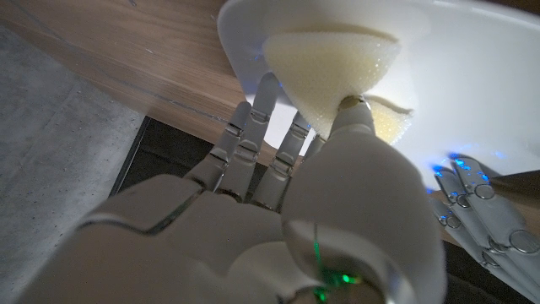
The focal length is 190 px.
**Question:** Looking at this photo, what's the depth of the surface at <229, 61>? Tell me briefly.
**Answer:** Looks like 5.1 in.

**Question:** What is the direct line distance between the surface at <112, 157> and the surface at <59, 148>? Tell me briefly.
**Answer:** Best guess: 6.1 in.

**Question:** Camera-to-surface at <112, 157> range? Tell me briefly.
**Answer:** 27.3 in from the camera.

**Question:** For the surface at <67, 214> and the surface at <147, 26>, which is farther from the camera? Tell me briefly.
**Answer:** That would be the surface at <67, 214>.

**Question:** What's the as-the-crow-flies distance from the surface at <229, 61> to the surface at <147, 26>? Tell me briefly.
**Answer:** Roughly 2.5 in in a straight line.

